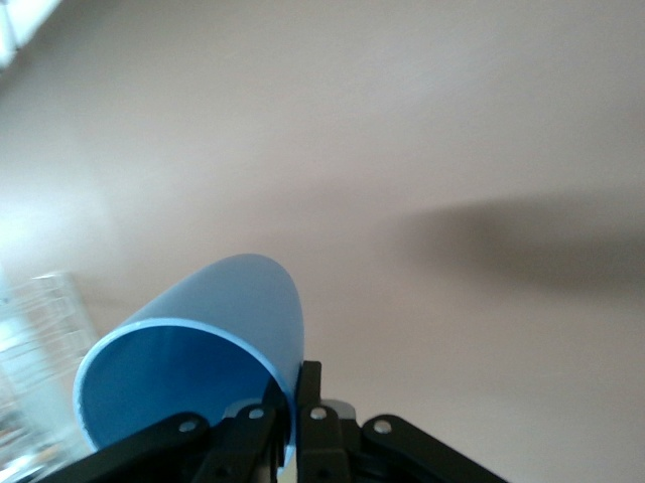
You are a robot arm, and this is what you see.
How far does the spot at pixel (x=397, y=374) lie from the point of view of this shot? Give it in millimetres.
About 407 millimetres
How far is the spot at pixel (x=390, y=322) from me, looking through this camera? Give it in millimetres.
About 388 millimetres
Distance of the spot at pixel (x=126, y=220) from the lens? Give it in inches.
About 24.5 inches
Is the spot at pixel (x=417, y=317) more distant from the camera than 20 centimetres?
Yes
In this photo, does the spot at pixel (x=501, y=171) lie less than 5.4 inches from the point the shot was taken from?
No
